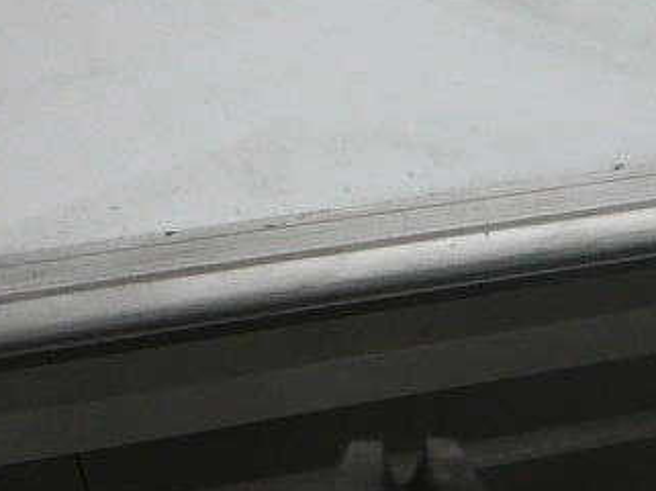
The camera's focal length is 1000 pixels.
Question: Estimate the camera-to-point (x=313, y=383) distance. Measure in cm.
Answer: roughly 24.6 cm

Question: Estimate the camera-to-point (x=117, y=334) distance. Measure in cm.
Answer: roughly 22.8 cm

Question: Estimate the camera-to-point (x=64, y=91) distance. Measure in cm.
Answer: roughly 23.5 cm

